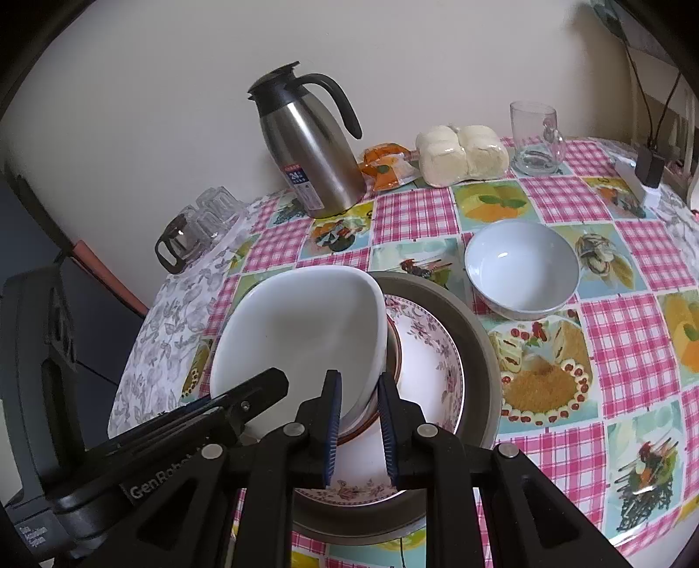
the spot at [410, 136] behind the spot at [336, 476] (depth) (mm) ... 308
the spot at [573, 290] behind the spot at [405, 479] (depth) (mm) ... 106
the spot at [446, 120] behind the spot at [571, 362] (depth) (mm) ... 254
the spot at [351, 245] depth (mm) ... 385
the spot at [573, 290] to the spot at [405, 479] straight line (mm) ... 209
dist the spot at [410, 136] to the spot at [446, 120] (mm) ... 90
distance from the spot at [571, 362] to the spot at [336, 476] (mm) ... 229
